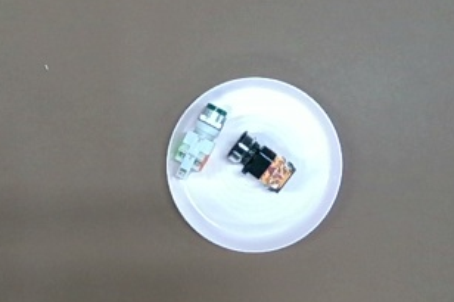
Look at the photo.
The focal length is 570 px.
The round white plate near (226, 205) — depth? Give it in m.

0.623 m

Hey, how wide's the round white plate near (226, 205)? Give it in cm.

18.4 cm

